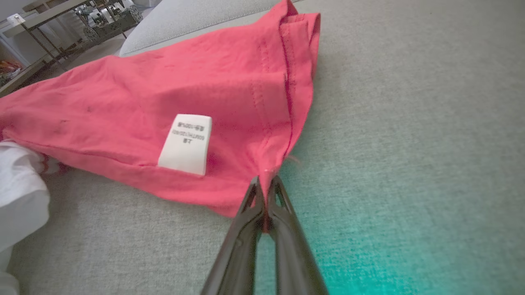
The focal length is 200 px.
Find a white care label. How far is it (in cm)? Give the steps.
Location: (185, 144)
Endpoints: (180, 170), (192, 115)
Apparent size = √((192 - 180)² + (170 - 115)²) = 56 px
Physical size ≈ 3.2 cm
Distance from the camera = focal length · physical size / apparent size = 200 · 3.2 / 56 = 11.4 cm
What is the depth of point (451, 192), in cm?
9.1
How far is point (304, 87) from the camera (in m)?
0.122
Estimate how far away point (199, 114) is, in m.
0.123
